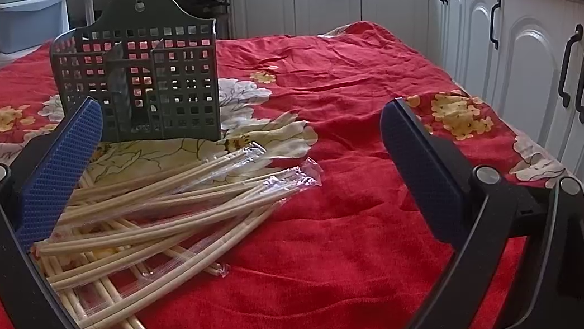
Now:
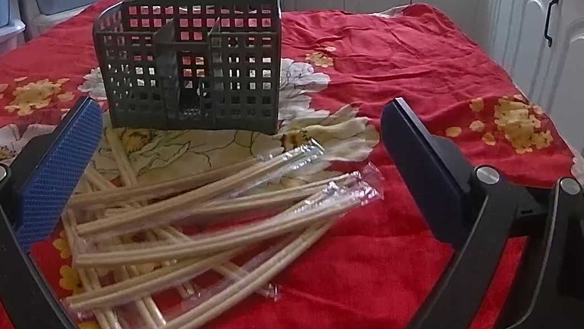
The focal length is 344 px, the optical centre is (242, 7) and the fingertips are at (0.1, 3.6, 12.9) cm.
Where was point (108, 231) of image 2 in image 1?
[67, 223]
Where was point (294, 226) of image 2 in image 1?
[236, 212]
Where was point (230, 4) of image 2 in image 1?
[172, 26]
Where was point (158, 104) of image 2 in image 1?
[111, 118]
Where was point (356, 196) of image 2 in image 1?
[294, 185]
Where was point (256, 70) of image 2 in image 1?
[196, 81]
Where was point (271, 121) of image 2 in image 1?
[214, 128]
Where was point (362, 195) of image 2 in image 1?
[300, 184]
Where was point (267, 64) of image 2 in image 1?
[207, 75]
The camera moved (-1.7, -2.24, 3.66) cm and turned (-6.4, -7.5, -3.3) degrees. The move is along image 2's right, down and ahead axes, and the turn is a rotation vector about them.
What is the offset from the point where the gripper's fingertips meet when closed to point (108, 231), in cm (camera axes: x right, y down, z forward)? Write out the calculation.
Match in image 1: (67, 223)
Lens distortion: large, but it mostly cancels out here
With the camera's turn undone = (67, 223) rotated by (6.4, 7.5, 3.3) degrees = (119, 155)
Shift in y = 155 - 231 = -76 px
Pixels from centre = 155 - 7 = 148 px
Depth = (focal length · move down - pixels from centre · move ahead) / shift = (344 · (-2.24) - 148 · 3.66) / (-76) = (-770.56 - 541.68) / (-76) = -1312.24 / (-76) = 17.3 cm
Right of the camera ≈ -8.5 cm
Down from the camera ≈ 14.3 cm
From the fingertips = (right, down, depth) - fingertips = (-8.5, 14.3, 17.3) - (0.1, 3.6, 12.9) = (-8.6, 10.7, 4.4) cm
Would closing now pinch that exact spot? no
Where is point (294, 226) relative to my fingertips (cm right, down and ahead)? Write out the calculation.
Match in image 1: (236, 212)
Lens distortion: too large to triangulate
Estimated depth ≈ 18.8 cm
Right of the camera ≈ 3.4 cm
Down from the camera ≈ 14.2 cm
From the fingertips = (right, down, depth) - fingertips = (3.4, 14.2, 18.8) - (0.1, 3.6, 12.9) = (3.3, 10.6, 5.9) cm
Would closing now pinch that exact spot? no
